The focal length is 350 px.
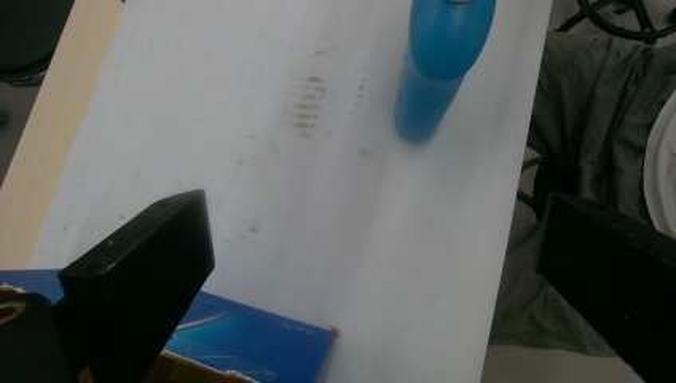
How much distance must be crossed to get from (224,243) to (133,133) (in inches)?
6.88

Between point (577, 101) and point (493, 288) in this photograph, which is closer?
point (493, 288)

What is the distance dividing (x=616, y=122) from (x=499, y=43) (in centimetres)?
22.5

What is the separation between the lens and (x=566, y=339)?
432 mm

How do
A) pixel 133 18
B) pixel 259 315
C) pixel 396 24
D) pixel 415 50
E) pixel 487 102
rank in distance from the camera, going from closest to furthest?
pixel 415 50, pixel 259 315, pixel 487 102, pixel 396 24, pixel 133 18

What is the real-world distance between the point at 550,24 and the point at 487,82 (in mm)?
1005

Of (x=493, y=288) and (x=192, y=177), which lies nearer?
(x=493, y=288)

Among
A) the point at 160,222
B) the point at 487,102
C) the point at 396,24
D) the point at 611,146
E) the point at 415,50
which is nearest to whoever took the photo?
the point at 160,222

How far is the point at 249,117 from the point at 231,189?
0.278 ft

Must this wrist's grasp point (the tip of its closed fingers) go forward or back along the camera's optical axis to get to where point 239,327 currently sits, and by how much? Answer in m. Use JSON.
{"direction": "forward", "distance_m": 0.169}

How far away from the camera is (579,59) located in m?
0.481

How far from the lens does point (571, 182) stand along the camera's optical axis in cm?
51.0

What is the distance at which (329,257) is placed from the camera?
36.0cm

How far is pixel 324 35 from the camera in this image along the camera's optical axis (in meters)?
0.404

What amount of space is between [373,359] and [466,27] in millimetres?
299

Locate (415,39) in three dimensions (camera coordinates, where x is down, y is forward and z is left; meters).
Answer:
(-0.101, 0.229, -0.052)

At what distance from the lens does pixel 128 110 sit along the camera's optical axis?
41.0 centimetres

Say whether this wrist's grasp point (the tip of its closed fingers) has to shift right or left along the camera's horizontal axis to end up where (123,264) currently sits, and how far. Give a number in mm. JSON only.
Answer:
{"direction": "left", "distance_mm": 49}

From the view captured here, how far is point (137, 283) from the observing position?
6.6 cm

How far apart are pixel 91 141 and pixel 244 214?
0.212 meters

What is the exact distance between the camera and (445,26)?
212 millimetres

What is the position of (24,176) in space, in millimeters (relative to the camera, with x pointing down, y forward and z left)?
(-18, 411, 374)

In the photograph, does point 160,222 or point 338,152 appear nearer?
point 160,222

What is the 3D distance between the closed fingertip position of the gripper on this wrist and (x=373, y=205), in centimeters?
25.5

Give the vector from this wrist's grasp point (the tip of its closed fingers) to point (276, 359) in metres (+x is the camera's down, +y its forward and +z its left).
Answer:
(0.107, 0.119, 0.051)

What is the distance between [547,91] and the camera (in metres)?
0.496

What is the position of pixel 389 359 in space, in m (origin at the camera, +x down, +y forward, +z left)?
(0.166, 0.338, -0.052)
